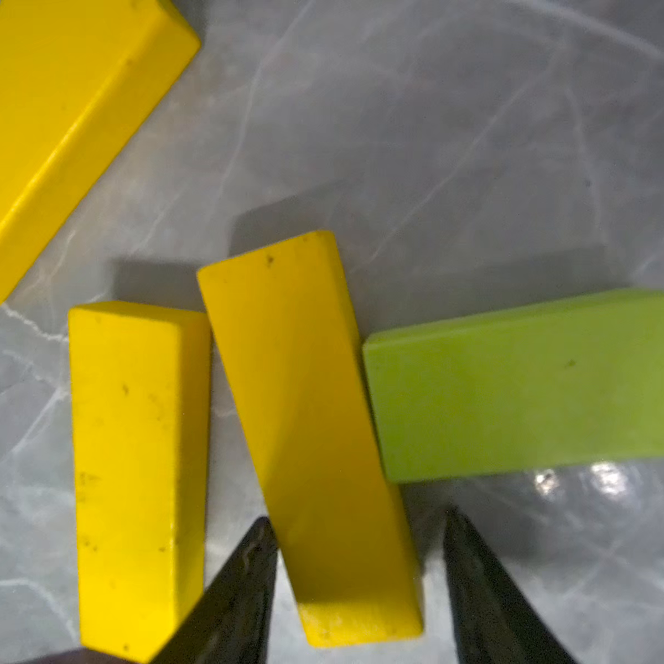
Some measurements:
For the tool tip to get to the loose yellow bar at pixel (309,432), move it 1 cm left, 3 cm up and 0 cm forward.
